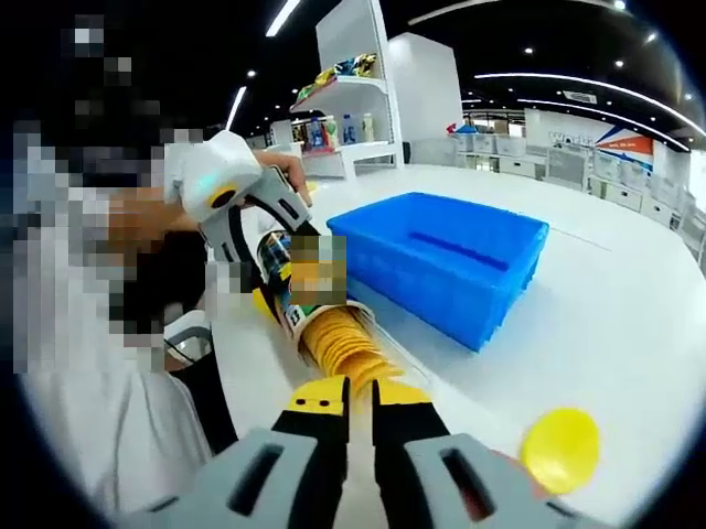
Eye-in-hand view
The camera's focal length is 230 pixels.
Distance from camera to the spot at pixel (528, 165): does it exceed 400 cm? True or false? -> False
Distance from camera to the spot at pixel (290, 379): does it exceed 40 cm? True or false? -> False
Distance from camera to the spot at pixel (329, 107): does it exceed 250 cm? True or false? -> False
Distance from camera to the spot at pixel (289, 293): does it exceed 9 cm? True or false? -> True
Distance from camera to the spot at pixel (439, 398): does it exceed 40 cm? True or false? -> False
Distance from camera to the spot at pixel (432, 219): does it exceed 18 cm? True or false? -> True
